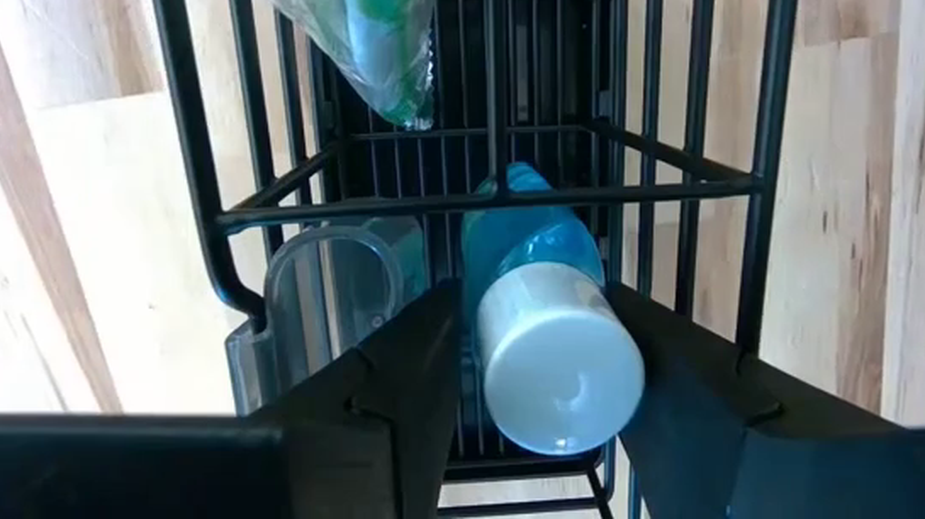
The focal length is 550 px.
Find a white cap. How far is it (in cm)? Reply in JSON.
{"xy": [564, 365], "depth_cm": 7.6}
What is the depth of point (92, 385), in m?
0.186
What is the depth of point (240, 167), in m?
0.171
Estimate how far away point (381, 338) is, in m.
0.079
